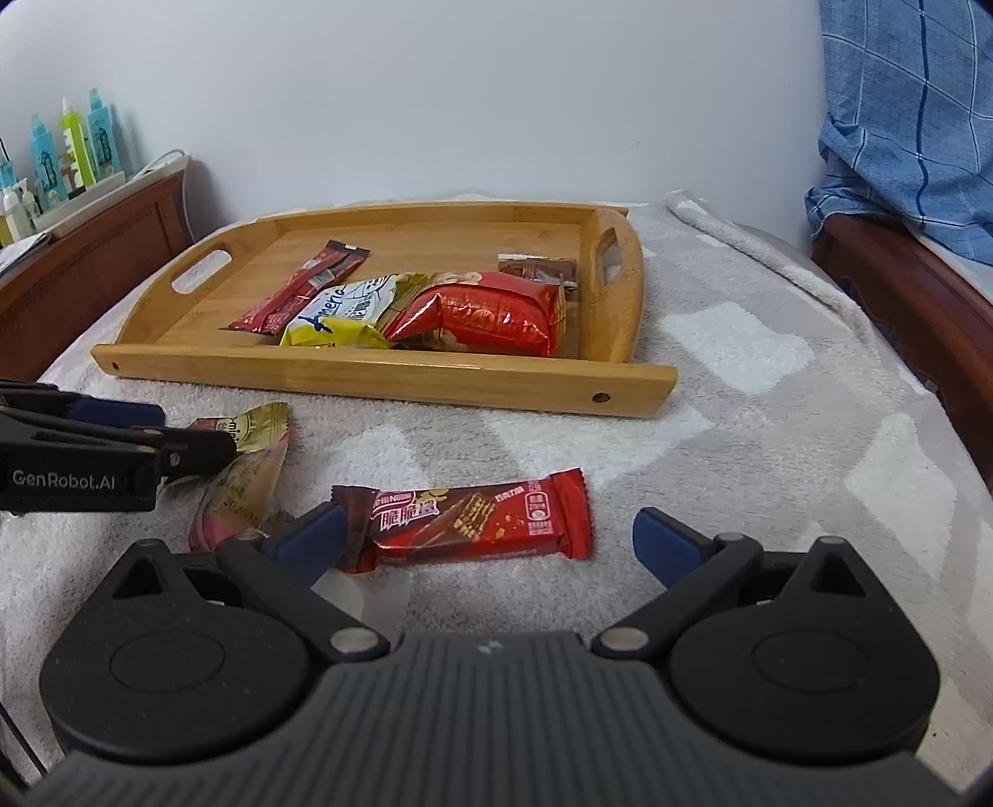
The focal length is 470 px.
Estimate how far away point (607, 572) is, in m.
0.153
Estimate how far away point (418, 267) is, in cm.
32.6
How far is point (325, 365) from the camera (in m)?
0.212
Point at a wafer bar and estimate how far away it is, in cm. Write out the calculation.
Location: (472, 519)
Endpoints: (461, 488), (466, 560)
Apparent size = √((466 - 461)² + (560 - 488)²) = 72 px
Physical size ≈ 2.6 cm
Depth = focal length × physical size / apparent size = 470 × 2.6 / 72 = 17.0 cm
